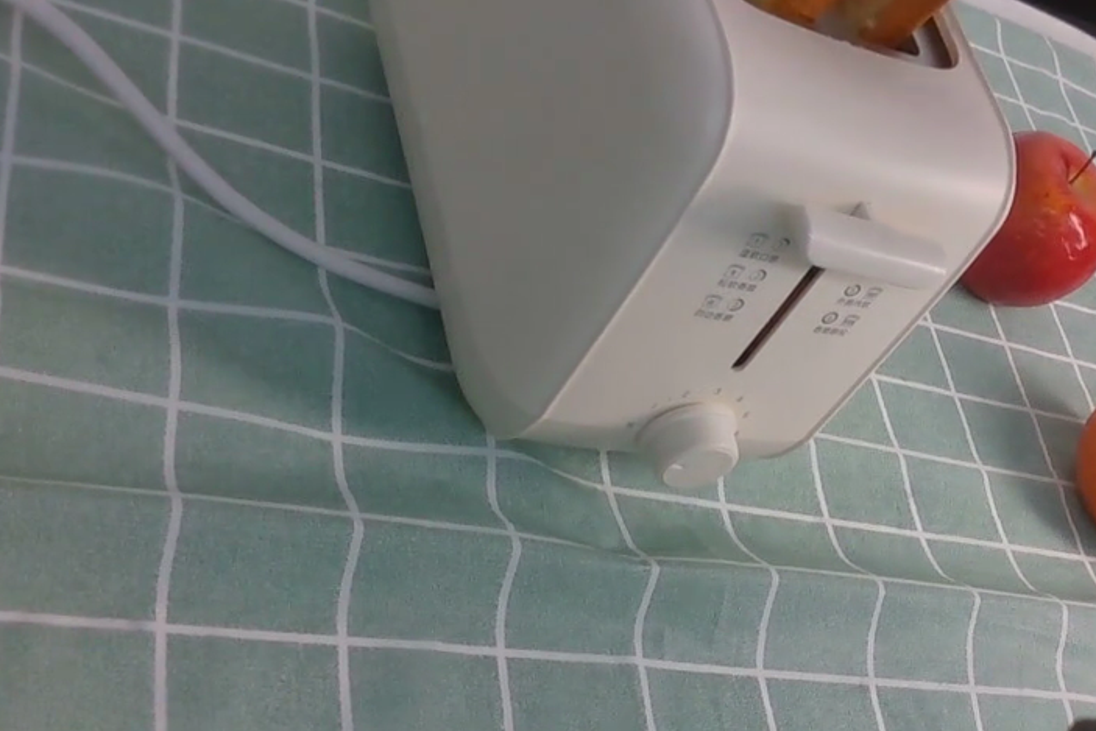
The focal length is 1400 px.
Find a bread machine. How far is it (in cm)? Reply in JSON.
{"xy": [711, 183], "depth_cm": 35.6}
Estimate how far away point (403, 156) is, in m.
0.490
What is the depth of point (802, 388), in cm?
45.4
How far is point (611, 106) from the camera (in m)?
0.379
